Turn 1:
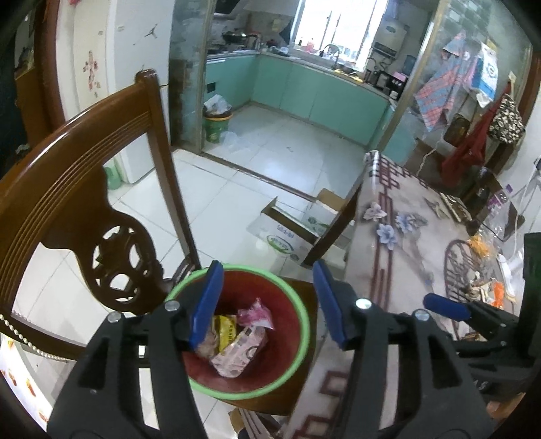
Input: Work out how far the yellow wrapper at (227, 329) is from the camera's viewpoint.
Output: 44.3 centimetres
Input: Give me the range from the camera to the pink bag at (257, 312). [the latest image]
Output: 42.6 centimetres
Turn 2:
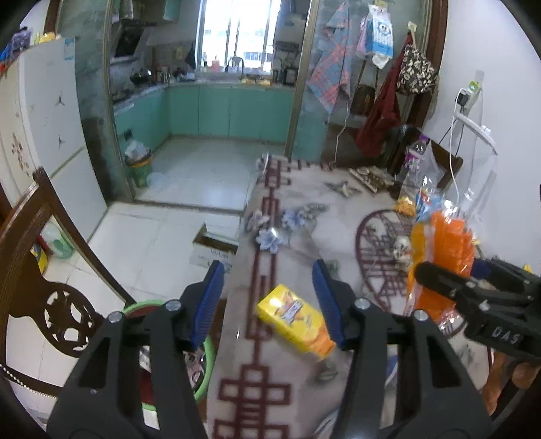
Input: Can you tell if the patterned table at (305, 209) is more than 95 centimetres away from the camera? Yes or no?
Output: no
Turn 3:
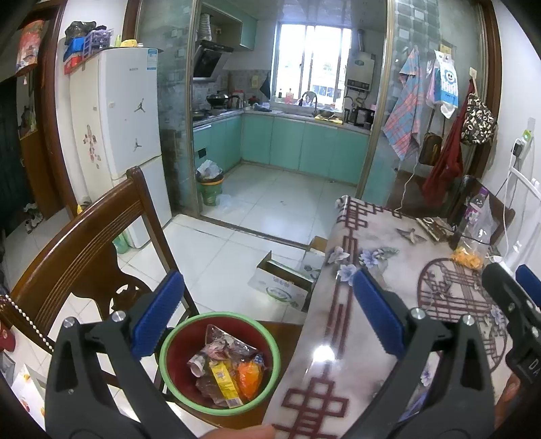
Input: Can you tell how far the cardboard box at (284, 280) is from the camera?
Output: 109.8 centimetres
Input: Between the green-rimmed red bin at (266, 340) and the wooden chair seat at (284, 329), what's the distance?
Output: 28.7 centimetres
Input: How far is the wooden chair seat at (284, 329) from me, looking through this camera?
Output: 61.7 centimetres
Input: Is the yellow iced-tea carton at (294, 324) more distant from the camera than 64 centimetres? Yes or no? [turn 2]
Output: no
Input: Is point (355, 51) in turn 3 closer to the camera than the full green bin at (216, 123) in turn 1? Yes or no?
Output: no
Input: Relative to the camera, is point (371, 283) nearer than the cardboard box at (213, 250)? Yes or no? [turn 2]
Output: yes
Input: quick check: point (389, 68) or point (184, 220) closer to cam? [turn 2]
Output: point (389, 68)
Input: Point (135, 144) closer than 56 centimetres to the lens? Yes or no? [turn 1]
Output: no
